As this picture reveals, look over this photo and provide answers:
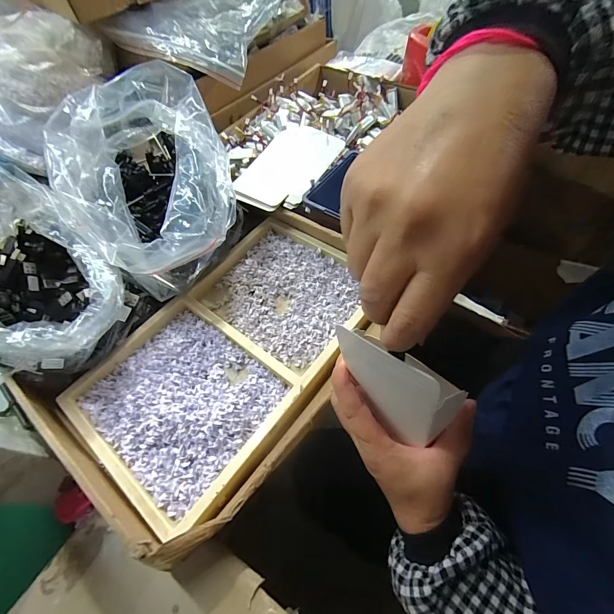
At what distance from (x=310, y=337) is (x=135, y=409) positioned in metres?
0.184

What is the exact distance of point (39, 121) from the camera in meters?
0.506

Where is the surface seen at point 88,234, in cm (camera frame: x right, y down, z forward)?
(-22.5, -7.4, 33.4)

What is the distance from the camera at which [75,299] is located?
370 millimetres

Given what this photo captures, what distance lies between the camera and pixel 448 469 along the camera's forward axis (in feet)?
0.713

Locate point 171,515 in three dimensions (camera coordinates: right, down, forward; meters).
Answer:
(-0.112, 0.172, 0.267)

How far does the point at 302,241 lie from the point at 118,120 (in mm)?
255

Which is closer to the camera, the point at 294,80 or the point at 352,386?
the point at 352,386

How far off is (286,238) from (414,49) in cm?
42.5

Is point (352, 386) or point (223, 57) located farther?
point (223, 57)

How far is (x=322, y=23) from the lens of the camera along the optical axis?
646 millimetres

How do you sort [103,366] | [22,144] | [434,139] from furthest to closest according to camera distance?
[22,144] > [103,366] > [434,139]

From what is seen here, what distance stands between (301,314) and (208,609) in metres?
0.264

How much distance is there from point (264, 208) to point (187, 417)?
25.3cm

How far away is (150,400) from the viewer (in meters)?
0.311

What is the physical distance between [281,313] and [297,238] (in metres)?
0.111

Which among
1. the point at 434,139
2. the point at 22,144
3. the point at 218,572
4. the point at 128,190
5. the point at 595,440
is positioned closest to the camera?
the point at 434,139

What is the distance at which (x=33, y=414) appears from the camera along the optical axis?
28.5cm

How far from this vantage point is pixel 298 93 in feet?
1.934

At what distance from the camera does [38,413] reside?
0.290 m

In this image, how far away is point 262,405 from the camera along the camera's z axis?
314 mm

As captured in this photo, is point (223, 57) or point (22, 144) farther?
point (22, 144)

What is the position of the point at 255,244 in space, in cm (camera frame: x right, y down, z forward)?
(-7.1, -8.5, 44.1)
